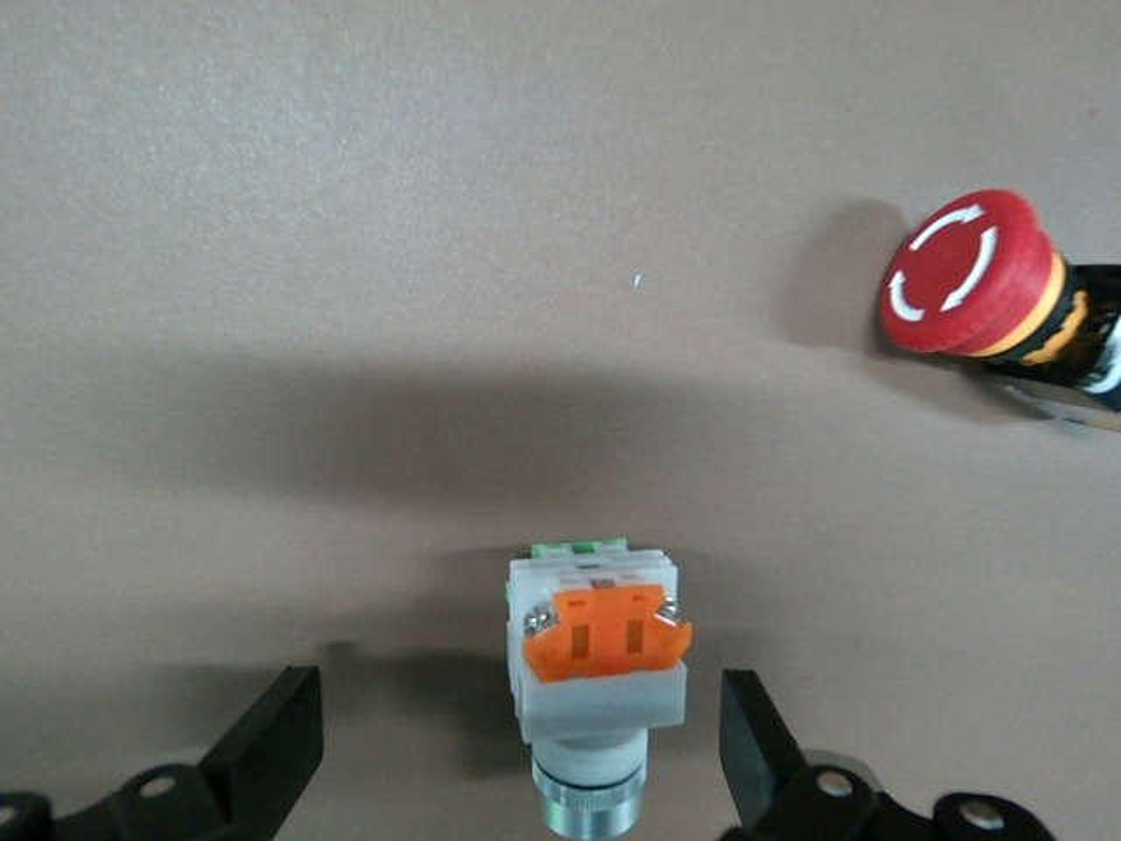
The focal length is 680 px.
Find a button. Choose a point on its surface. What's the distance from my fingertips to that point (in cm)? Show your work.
Where the fingertips would meet: at (523, 684), depth ≈ 16.4 cm
Button: at (974, 281), depth ≈ 14.2 cm
Forward = object depth - fingertip depth = 14.2 - 16.4 = -2.2 cm
Right of the fingertips ≈ 9.6 cm
Down from the fingertips ≈ -9.3 cm
Straight-line distance = √(forward² + right² + down²) = √((-2.2)² + 9.6² + (-9.3)²) = 13.5 cm
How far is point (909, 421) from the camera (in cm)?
18.0
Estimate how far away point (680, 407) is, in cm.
16.6
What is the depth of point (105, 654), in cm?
15.0
